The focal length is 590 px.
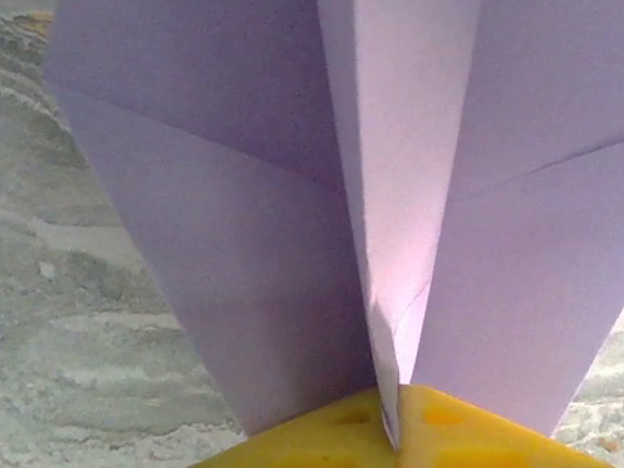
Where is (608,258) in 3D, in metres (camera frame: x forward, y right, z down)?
(0.097, 0.051, 0.004)

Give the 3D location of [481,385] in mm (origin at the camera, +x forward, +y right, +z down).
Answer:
(105, 31, 28)

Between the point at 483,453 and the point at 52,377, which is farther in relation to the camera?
the point at 52,377

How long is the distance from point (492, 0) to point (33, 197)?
0.078 m

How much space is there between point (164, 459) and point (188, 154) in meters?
0.058

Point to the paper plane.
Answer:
(393, 96)

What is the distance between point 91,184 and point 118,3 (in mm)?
29

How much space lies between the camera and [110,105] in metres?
0.091

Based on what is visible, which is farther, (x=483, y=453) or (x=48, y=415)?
(x=48, y=415)

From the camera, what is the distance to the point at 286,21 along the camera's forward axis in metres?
0.086

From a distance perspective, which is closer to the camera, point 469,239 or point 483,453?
point 483,453

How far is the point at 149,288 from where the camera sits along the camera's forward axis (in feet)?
0.339

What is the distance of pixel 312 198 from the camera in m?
0.089

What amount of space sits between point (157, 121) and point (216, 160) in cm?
1.1

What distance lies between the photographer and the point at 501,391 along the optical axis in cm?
10.6

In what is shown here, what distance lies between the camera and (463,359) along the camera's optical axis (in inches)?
4.04

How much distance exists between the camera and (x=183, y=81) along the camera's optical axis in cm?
8.8

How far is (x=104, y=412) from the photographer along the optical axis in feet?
0.360
